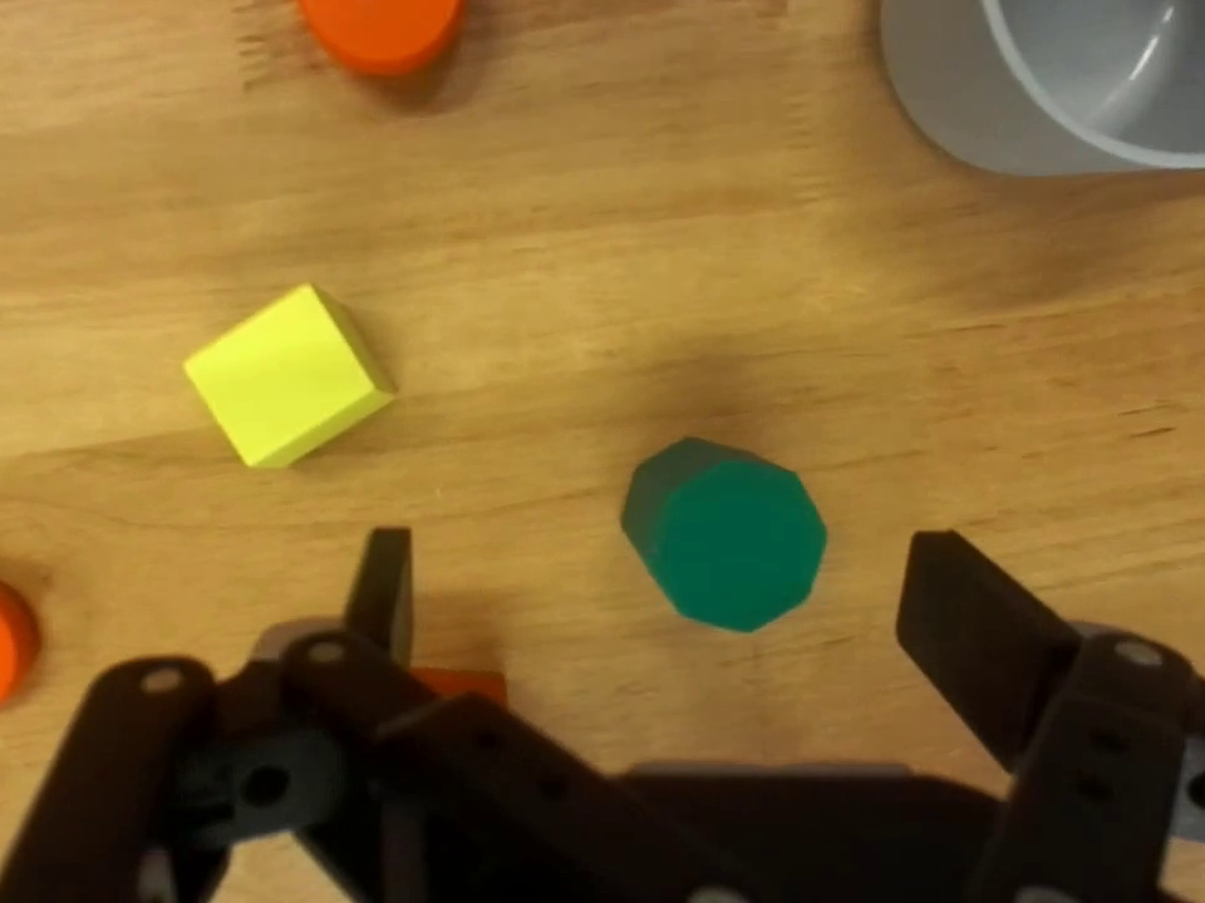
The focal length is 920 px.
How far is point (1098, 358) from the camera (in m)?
0.233
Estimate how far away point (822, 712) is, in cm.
24.8
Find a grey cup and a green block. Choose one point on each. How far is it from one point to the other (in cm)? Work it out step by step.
Grey cup: at (944, 102), depth ~ 19.7 cm
Green block: at (742, 546), depth ~ 19.7 cm
Offset across the image ~ 10.5 cm
Depth offset = 19.7 - 19.7 = 0.0 cm
Total distance = sqrt(offset across the image**2 + depth offset**2) = sqrt(10.5**2 + 0.0**2) = 10.5 cm
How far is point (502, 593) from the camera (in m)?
0.240
